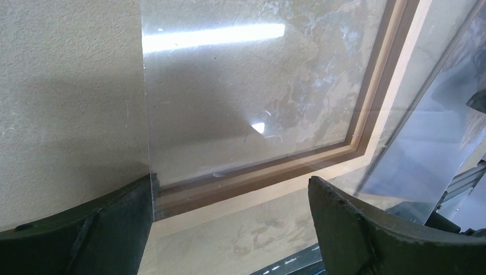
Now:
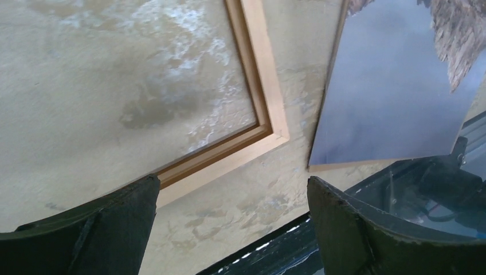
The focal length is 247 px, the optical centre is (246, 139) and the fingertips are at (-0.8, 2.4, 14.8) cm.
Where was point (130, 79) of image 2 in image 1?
[286, 78]
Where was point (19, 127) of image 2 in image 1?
[177, 99]
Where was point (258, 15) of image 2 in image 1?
[407, 55]
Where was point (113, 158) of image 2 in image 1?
[233, 153]
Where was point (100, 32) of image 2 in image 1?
[287, 25]
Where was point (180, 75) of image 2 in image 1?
[320, 87]
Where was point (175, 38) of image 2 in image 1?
[333, 52]
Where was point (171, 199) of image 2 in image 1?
[254, 203]
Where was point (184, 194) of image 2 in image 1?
[267, 200]
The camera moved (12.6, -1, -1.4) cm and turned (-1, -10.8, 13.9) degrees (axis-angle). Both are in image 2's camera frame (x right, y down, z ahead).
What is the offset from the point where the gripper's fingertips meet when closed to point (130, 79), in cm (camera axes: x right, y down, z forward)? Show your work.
Same point in image 1: (286, 78)
Lens distortion: small
Corrected for the turn = (286, 78) rotated by (1, 10.8, -13.9) degrees = (318, 57)
Shift in x = 318 − 130 = 188 px
Pixels from centre = 318 − 246 = 72 px
Depth = (focal length × move right − pixels from centre × move ahead) / shift = (247 × 12.6 − 72 × (-1.4)) / 188 = (3112.2 − (-100.8)) / 188 = 3213 / 188 = 17.1 cm
Right of the camera = (x − centre x) × depth / focal length = (130 − 246) × 17.1 / 247 = -8.0 cm
Down from the camera = (y − centre y) × depth / focal length = (79 − 139) × 17.1 / 247 = -4.2 cm
From the fingertips = (right, down, depth) − fingertips = (-8.0, -4.2, 17.1) − (-0.8, 2.4, 14.8) = (-7.2, -6.6, 2.3) cm
Between the fingers? no
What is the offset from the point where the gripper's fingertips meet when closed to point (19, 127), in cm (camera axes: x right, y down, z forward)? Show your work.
Same point in image 1: (177, 99)
Lens distortion: small
Corrected for the turn = (177, 99) rotated by (1, 10.8, -13.9) degrees = (217, 108)
Shift in x = 217 − 19 = 198 px
Pixels from centre = 217 − 246 = -29 px
Depth = (focal length × move right − pixels from centre × move ahead) / shift = (247 × 12.6 − (-29) × (-1.4)) / 198 = (3112.2 − 40.6) / 198 = 3071.6 / 198 = 15.5 cm
Right of the camera ≈ -14.5 cm
Down from the camera ≈ -0.8 cm
From the fingertips = (right, down, depth) − fingertips = (-14.5, -0.8, 15.5) − (-0.8, 2.4, 14.8) = (-13.7, -3.2, 0.7) cm
Between the fingers? no
